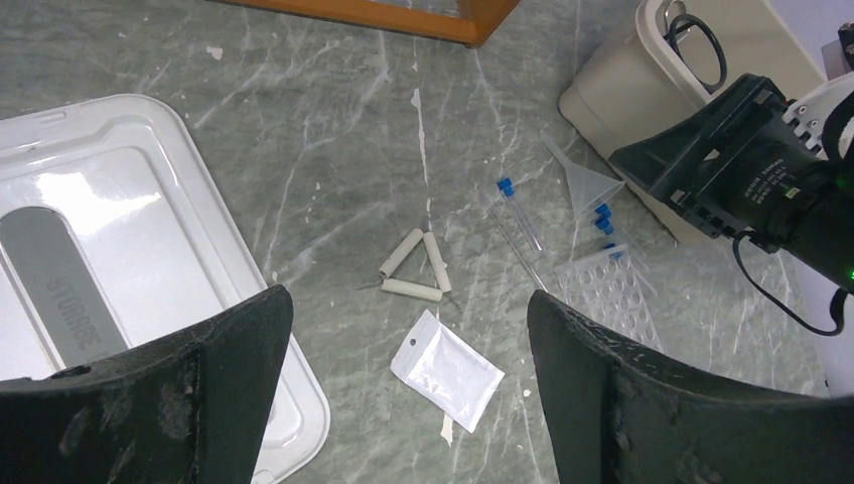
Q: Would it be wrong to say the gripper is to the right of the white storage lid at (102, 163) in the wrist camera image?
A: no
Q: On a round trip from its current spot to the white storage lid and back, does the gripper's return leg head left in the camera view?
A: no
